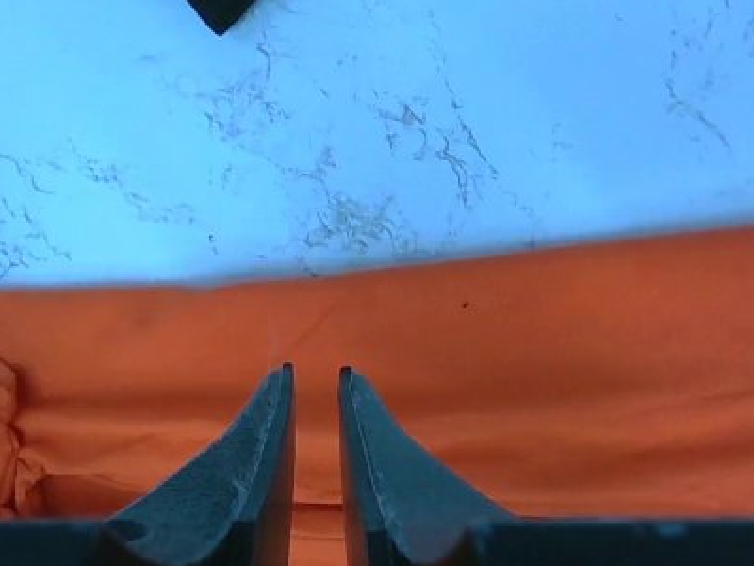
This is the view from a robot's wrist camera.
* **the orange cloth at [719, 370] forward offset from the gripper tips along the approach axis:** 49 mm
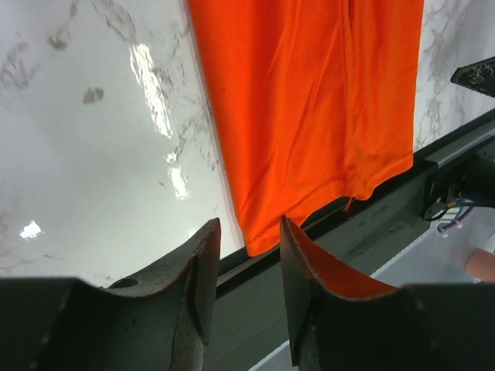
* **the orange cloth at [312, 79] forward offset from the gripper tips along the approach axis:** 117 mm
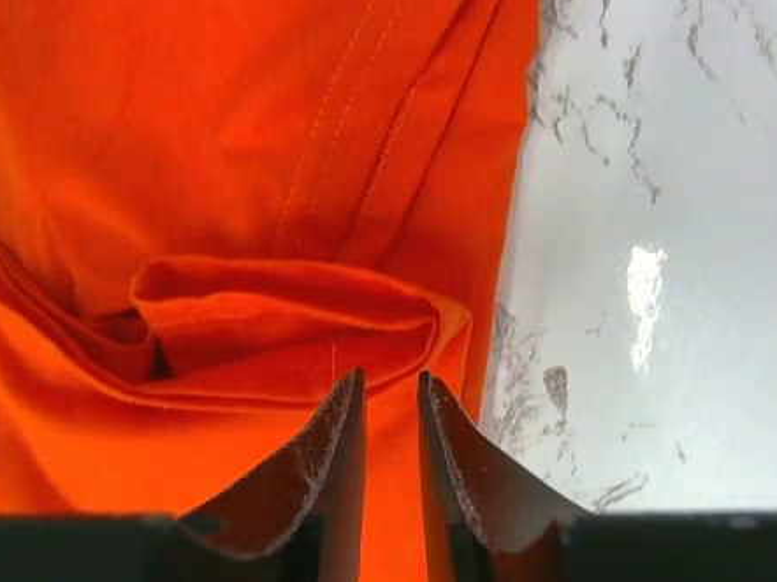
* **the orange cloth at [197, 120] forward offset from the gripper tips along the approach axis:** 87 mm
